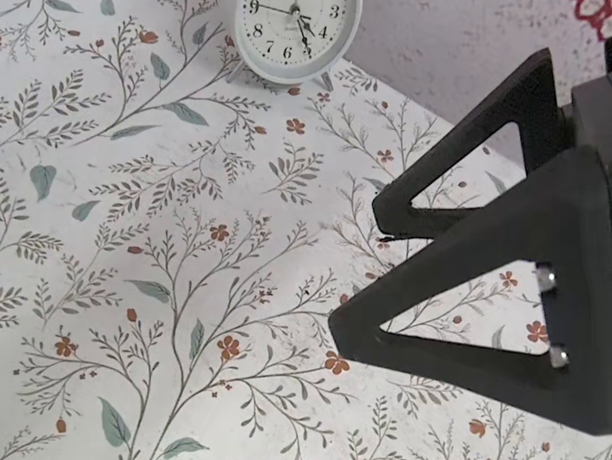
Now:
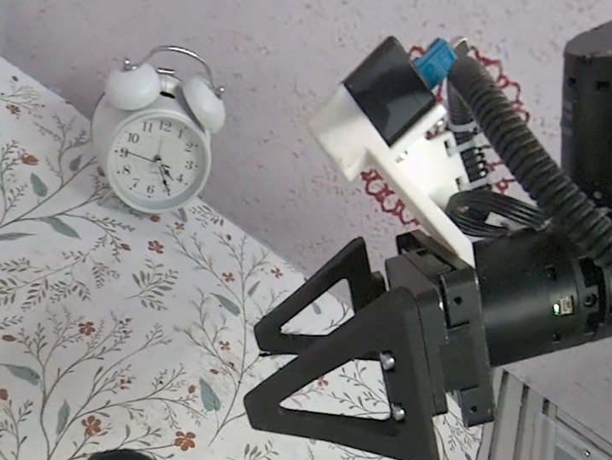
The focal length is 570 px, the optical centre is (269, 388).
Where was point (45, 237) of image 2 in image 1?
[169, 128]
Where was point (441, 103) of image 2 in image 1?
out of view
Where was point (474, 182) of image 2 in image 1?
moved
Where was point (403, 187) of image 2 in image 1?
moved
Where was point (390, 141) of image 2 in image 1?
moved
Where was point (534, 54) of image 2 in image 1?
out of view
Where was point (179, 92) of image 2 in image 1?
out of view
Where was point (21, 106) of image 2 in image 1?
out of view
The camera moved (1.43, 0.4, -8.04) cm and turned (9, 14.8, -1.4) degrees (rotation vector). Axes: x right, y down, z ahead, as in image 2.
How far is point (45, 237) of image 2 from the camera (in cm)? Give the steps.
In image 1: (169, 128)
Lens distortion: small, but non-square pixels can throw off triangulation
Estimated depth ≈ 51.2 cm
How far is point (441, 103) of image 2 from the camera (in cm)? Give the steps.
In image 1: out of view, so can't triangulate
Estimated depth ≈ 22.1 cm
